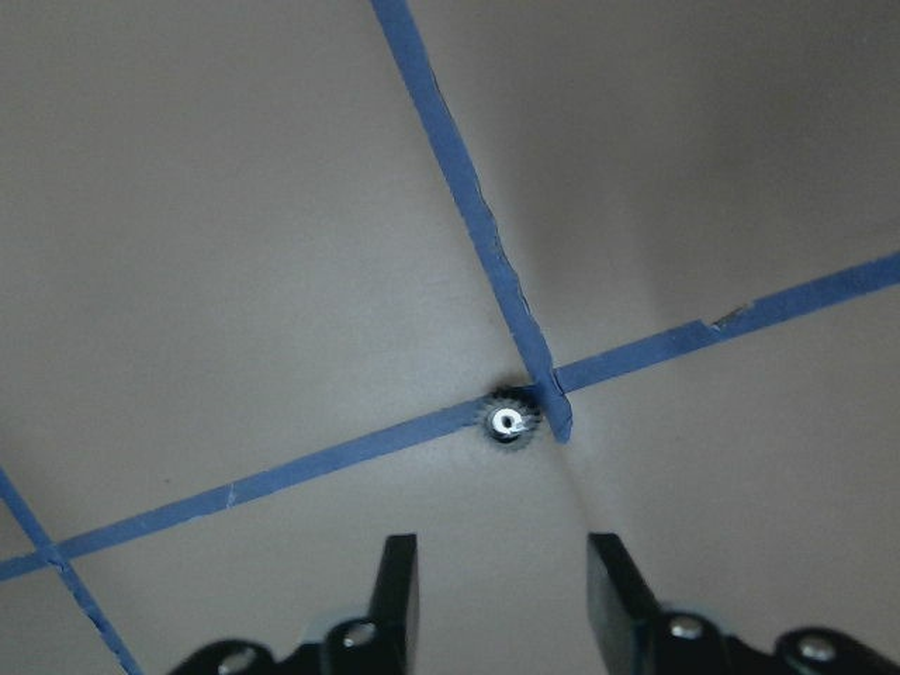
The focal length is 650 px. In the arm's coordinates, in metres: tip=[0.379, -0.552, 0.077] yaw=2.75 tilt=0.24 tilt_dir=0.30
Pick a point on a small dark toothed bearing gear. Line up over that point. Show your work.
Small dark toothed bearing gear: at (511, 414)
Going straight down, the gripper lands at: (526, 438)
Gap right in the image ≈ -0.005 m
Gap up in the image ≈ 0.010 m
Image right, in the arm's axes = (cos(yaw), sin(yaw)) = (cos(2.75), sin(2.75)) = (-0.924, 0.382)
Image up, in the arm's axes = (-sin(yaw), cos(yaw)) = (-0.382, -0.924)
Move = gap right × image right + gap up × image up = -0.005 × (-0.924, 0.382) + 0.010 × (-0.382, -0.924) = (0.001, -0.011) m
New position = tip + move = (0.379, -0.552) + (0.001, -0.011) = (0.380, -0.563) m
Distance to move = √(0.001² + (-0.011)²) = 0.011 m
Lined up to begin with (within 0.02 m)? 0.011 < 0.02, so yes
